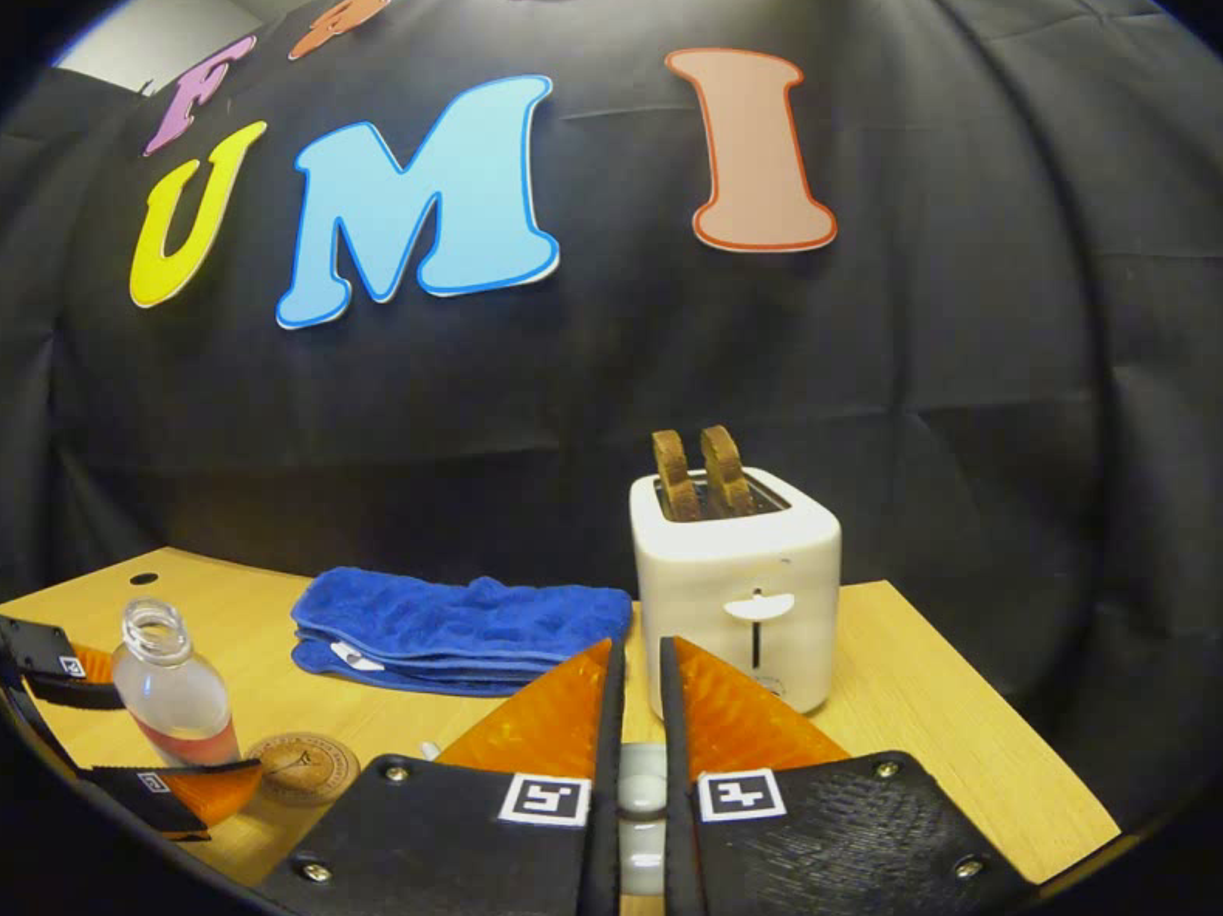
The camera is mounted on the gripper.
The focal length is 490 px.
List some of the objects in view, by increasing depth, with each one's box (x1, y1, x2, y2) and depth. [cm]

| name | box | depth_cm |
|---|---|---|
| white toaster | [629, 467, 841, 716] | 24.7 |
| blue towel | [293, 568, 630, 695] | 37.1 |
| blue letter M | [277, 74, 559, 328] | 43.9 |
| orange letter I | [666, 48, 836, 252] | 45.2 |

